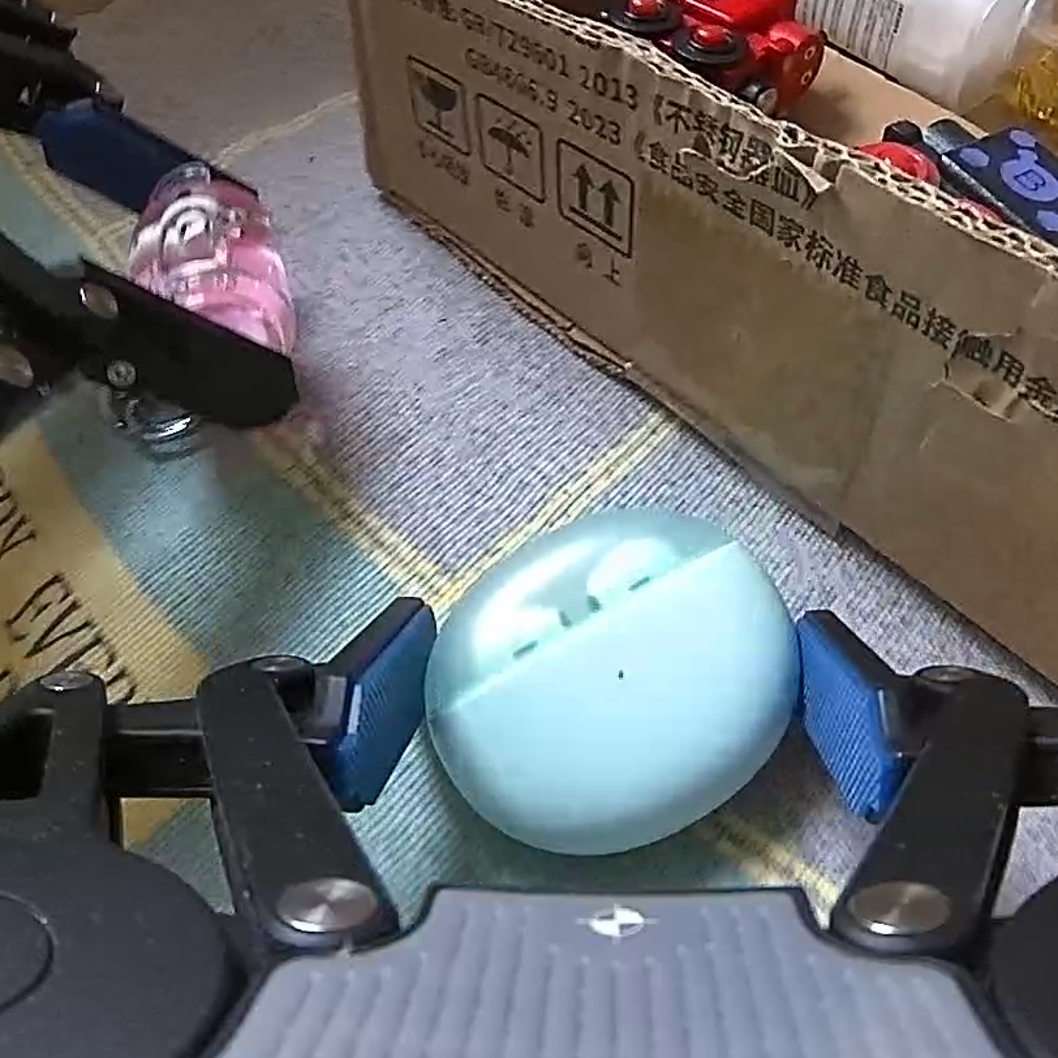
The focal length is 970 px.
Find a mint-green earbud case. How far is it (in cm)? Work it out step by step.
Location: (611, 680)
Edge pixels: (453, 784), (773, 580)
Size in pixels = √((773 - 453)² + (784 - 580)²) = 379 px
Real size ≈ 5.1 cm
Distance from the camera = focal length × real size / size in pixels = 970 × 5.1 / 379 = 13.1 cm
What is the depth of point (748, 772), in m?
0.123
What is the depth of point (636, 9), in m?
0.225
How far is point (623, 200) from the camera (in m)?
0.173
